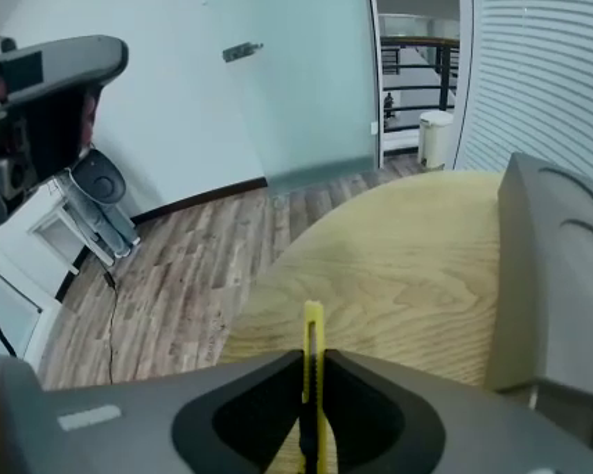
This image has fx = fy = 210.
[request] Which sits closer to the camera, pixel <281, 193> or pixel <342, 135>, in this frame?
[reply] pixel <342, 135>
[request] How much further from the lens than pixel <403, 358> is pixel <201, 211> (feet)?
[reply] 5
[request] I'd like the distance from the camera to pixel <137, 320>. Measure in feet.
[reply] 4
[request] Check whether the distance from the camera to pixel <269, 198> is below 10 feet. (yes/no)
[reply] Yes.
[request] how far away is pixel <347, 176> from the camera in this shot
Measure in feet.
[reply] 5
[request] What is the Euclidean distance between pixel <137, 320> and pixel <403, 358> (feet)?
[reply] 5
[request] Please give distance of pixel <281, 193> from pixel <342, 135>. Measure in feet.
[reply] 2
